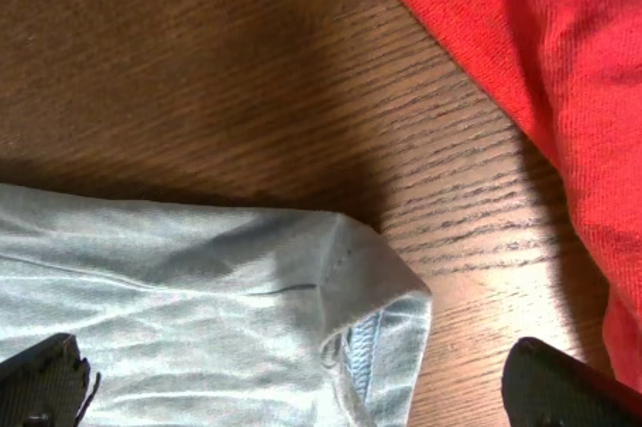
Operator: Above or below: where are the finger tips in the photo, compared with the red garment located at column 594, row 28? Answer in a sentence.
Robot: The finger tips appear below the red garment located at column 594, row 28 in the photo.
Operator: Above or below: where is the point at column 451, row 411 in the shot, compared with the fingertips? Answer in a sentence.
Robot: In the shot, the point at column 451, row 411 is below the fingertips.
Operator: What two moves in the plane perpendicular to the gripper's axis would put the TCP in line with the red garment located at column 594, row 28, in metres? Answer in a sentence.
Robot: To center the red garment located at column 594, row 28 on the tool axis, the gripper moves 0.063m right and 0.063m up.
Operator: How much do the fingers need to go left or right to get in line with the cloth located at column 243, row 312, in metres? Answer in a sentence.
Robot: The left/right displacement of the cloth located at column 243, row 312 relative to the tool tip is 0.015m left.
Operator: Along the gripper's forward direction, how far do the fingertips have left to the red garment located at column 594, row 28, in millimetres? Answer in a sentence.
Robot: Along where the gripper points, the separation between its tips and the red garment located at column 594, row 28 is 28mm.
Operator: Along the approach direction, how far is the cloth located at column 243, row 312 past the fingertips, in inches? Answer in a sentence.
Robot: The approach-axis offset between the TCP and the cloth located at column 243, row 312 is 1.5in.
